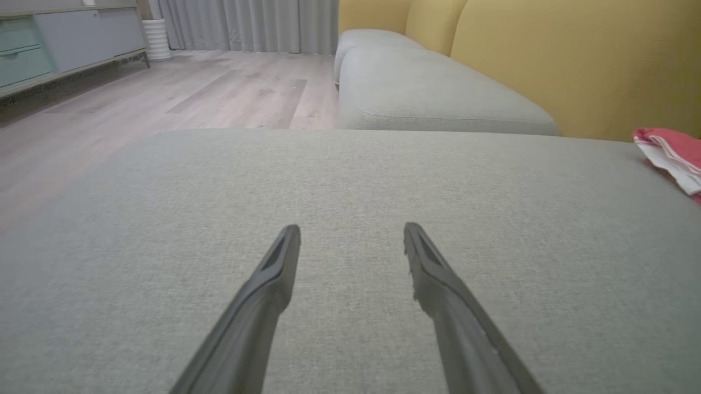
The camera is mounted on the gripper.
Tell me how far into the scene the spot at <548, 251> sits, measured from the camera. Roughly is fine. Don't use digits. nine inches
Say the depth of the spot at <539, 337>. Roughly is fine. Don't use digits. seven inches
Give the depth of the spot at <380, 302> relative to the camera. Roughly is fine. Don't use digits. seven inches
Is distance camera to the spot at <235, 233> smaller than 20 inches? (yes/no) yes
